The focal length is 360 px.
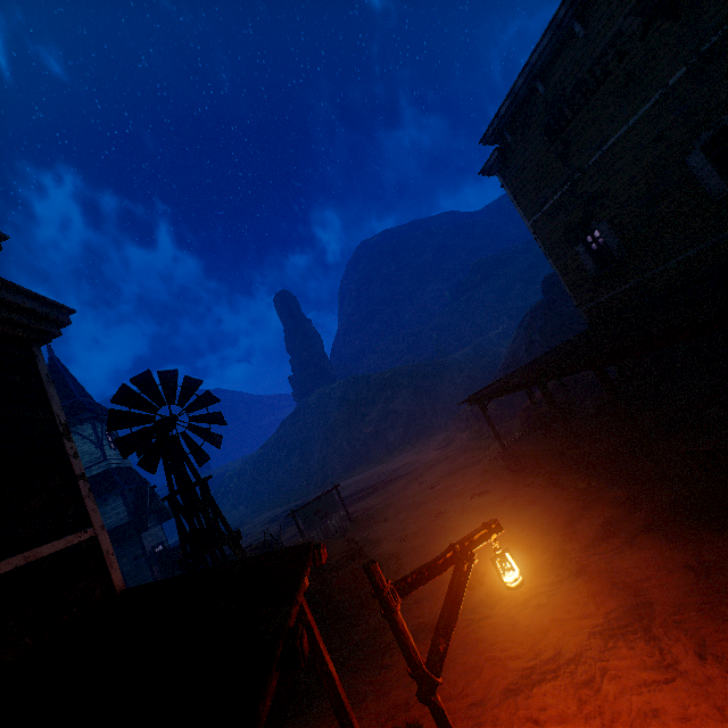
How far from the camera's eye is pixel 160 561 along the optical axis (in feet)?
78.3

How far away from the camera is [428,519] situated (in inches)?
608

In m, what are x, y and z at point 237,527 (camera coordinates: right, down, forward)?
(-16.69, 21.48, 47.91)

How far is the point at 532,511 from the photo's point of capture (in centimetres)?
1148

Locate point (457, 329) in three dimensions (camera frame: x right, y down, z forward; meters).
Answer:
(20.01, -7.40, 77.62)

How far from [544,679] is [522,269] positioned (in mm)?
73058

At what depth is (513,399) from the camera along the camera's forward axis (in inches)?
1176

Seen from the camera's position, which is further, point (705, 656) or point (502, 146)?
point (502, 146)

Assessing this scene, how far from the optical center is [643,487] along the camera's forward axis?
31.8ft

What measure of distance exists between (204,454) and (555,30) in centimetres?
1581

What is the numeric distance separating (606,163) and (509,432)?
1527 centimetres

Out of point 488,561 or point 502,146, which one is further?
point 502,146

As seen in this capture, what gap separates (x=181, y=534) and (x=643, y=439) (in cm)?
1215

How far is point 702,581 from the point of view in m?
6.02

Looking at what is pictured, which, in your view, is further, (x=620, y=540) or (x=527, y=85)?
(x=527, y=85)

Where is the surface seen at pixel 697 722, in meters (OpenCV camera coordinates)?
(3.87, 4.16, 4.21)

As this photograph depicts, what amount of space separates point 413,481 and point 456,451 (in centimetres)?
482

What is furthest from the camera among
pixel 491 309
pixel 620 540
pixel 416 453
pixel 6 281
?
pixel 491 309

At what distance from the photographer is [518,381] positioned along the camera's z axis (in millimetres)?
12664

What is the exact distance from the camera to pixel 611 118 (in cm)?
1067

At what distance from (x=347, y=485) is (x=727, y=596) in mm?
33715

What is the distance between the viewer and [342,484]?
131 ft

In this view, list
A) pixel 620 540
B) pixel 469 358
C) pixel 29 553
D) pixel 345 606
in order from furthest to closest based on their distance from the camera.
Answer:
pixel 469 358 > pixel 345 606 > pixel 620 540 > pixel 29 553
